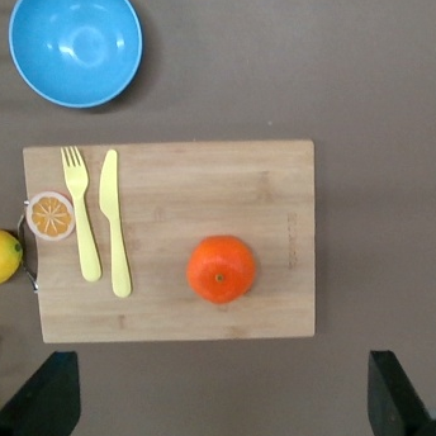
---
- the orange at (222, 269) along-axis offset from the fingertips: 35 centimetres
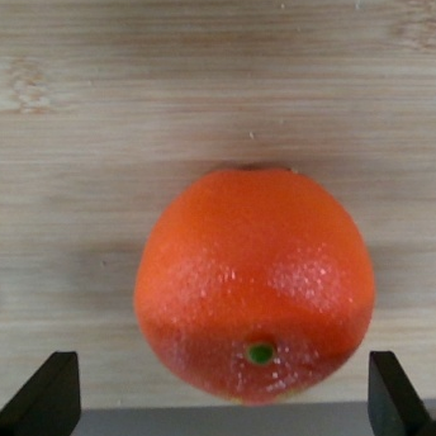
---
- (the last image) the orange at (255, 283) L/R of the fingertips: right
